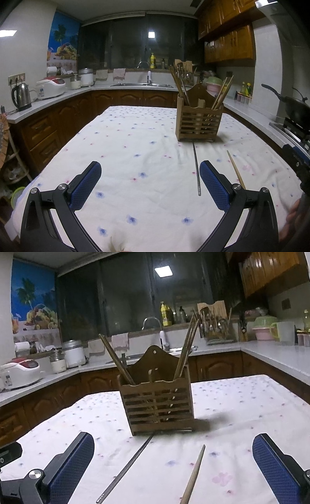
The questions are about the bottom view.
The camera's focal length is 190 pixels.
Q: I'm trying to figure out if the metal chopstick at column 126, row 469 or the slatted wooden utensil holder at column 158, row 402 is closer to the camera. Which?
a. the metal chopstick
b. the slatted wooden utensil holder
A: a
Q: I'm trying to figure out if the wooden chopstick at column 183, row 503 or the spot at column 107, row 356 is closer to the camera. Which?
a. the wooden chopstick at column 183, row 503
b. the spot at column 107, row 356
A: a
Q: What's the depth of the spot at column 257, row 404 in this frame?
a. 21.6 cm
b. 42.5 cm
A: b
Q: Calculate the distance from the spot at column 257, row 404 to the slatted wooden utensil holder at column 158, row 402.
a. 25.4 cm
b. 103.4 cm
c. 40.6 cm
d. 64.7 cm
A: a
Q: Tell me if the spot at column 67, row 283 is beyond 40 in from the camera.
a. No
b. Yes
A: b
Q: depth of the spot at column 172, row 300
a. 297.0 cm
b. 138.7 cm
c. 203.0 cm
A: c
